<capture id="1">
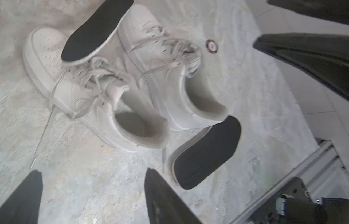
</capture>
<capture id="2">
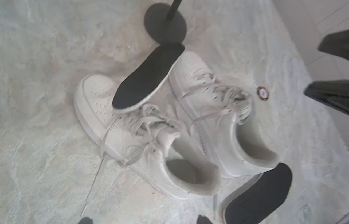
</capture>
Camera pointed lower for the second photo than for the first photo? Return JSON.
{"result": "no"}
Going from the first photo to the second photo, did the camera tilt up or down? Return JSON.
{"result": "up"}
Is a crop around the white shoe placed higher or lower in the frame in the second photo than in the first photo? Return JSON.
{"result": "lower"}
